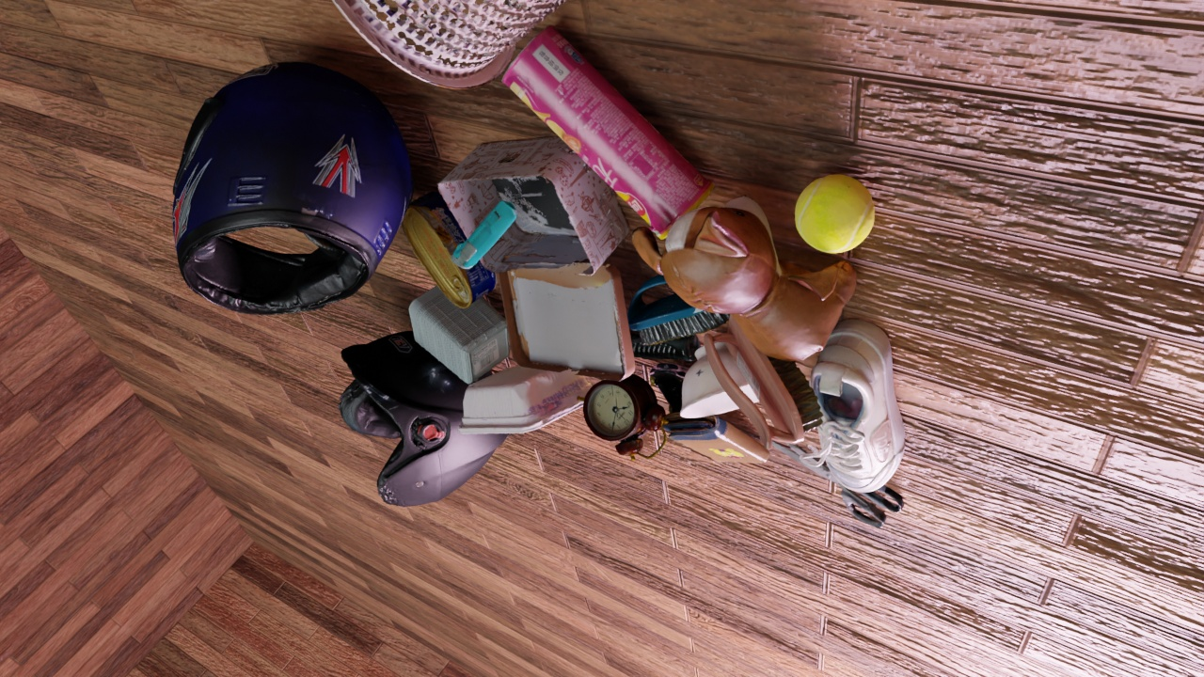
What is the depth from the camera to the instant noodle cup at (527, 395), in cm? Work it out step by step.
Edge pixels: (462, 401), (582, 401)
Actual size parallel to the image plane: about 15.5 cm
Apparent size = 582 - 462 = 120 px
Focal length: about 860 px
Distance from the camera = focal length * actual size / apparent size = 860 * 15.5 / 120 = 111.1 cm
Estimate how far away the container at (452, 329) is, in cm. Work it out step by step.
Edge pixels: (418, 296), (499, 363)
Actual size parallel to the image plane: about 14.2 cm
Apparent size = sqrt((499 - 418)^2 + (363 - 296)^2) = 105 px
Distance from the camera = focal length * actual size / apparent size = 860 * 14.2 / 105 = 116.3 cm
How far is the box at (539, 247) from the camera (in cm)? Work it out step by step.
Edge pixels: (503, 141), (608, 378)
Actual size parallel to the image plane: about 28.9 cm
Apparent size = sqrt((608 - 503)^2 + (378 - 141)^2) = 259 px
Distance from the camera = focal length * actual size / apparent size = 860 * 28.9 / 259 = 96.0 cm
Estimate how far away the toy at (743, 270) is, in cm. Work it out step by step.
Edge pixels: (636, 229), (823, 348)
Actual size parallel to the image plane: about 19.8 cm
Apparent size = sqrt((823 - 636)^2 + (348 - 229)^2) = 222 px
Distance from the camera = focal length * actual size / apparent size = 860 * 19.8 / 222 = 76.7 cm
